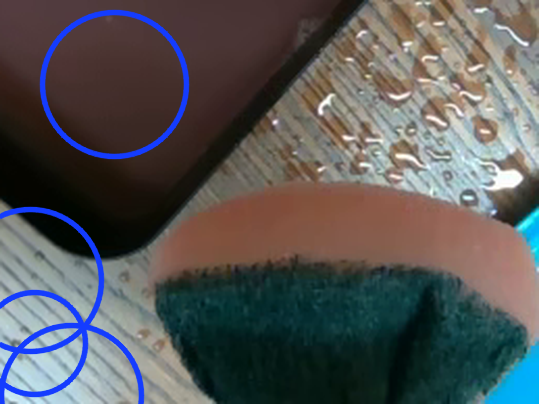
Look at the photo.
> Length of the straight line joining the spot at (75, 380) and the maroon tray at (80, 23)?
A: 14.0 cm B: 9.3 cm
A
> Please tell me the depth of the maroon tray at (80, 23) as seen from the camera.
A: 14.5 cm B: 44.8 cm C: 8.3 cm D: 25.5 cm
D
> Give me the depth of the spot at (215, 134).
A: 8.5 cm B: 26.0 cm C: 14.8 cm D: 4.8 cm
B
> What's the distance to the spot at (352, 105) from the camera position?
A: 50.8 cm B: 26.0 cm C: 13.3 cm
B
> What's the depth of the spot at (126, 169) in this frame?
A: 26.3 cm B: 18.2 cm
A
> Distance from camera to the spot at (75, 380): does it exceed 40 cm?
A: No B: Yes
A
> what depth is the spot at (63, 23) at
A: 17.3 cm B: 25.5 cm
B
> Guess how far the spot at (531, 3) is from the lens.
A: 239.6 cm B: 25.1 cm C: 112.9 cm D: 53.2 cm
B
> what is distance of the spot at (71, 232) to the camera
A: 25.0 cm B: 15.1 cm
A
